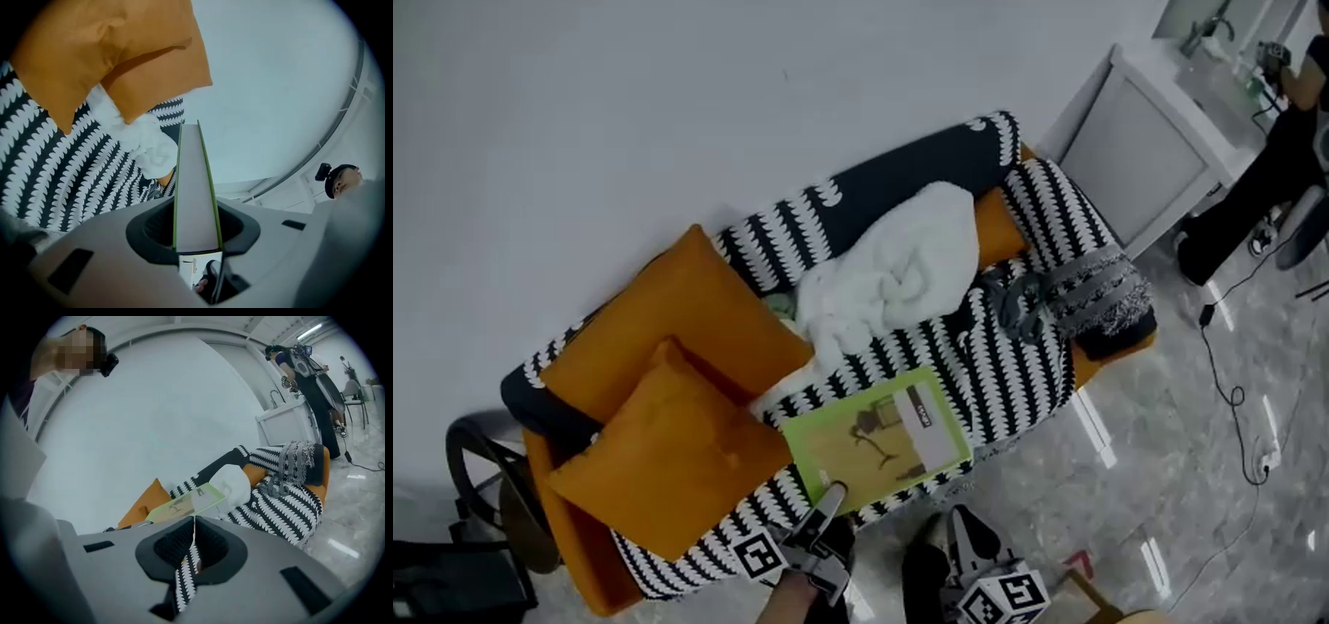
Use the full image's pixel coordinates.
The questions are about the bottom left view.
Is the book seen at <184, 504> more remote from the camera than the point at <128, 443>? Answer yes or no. No
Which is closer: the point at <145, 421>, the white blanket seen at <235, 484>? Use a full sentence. Of the point at <145, 421> and the white blanket seen at <235, 484>, nearest the camera position is the white blanket seen at <235, 484>.
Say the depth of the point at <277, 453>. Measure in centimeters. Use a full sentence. Relative to the camera, the point at <277, 453> sits at a depth of 48.3 centimeters.
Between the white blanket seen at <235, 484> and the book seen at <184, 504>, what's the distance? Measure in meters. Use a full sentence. Taking depth into account, the white blanket seen at <235, 484> and the book seen at <184, 504> are 0.427 meters apart.
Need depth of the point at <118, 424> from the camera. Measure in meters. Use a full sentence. The point at <118, 424> appears at a camera distance of 0.624 meters.
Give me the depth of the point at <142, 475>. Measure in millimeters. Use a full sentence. The point at <142, 475> appears at a camera distance of 712 millimeters.
